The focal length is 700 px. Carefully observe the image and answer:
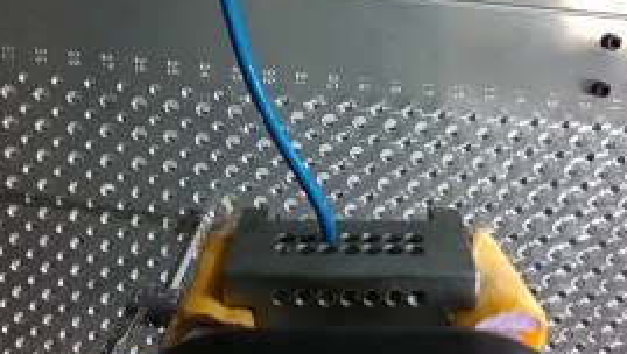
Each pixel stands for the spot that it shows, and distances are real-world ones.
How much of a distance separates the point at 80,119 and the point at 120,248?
90mm

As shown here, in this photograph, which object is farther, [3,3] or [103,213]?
[103,213]

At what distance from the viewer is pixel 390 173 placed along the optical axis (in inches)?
17.96

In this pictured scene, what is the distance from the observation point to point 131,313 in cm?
35.5

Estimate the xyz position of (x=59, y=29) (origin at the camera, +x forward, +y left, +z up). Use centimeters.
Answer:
(43.1, 15.4, 9.0)

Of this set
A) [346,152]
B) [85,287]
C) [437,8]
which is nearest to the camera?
[437,8]

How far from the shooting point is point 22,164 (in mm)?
461

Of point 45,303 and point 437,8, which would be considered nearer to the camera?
point 437,8

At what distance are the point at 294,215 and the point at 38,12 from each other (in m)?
0.201

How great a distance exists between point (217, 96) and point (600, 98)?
241mm

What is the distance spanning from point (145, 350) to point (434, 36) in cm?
29.5

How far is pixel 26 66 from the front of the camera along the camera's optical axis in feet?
1.441

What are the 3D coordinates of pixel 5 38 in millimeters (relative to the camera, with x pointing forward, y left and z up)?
(434, 187, 85)

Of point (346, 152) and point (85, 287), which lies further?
point (85, 287)

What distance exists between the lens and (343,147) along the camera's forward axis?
0.451 m

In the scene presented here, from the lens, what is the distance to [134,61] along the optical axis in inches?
17.18

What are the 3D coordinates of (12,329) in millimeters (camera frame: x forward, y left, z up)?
(502, 209, -106)

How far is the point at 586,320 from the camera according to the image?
0.490m

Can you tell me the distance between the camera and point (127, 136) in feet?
1.483

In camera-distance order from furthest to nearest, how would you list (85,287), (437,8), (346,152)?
(85,287), (346,152), (437,8)

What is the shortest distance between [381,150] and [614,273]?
18.4cm

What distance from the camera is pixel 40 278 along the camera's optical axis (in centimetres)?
48.9

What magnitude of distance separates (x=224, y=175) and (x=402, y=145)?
0.384ft
